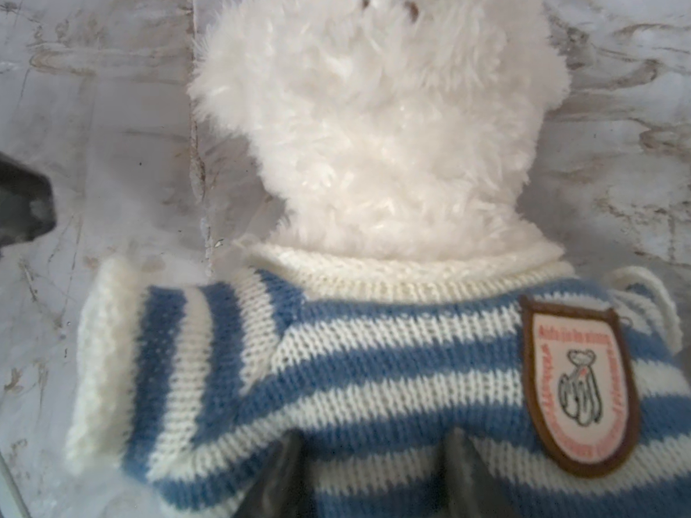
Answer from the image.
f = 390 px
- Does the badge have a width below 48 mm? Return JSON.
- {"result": true}
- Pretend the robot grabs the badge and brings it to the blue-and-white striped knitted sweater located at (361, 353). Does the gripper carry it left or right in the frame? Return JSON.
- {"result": "left"}
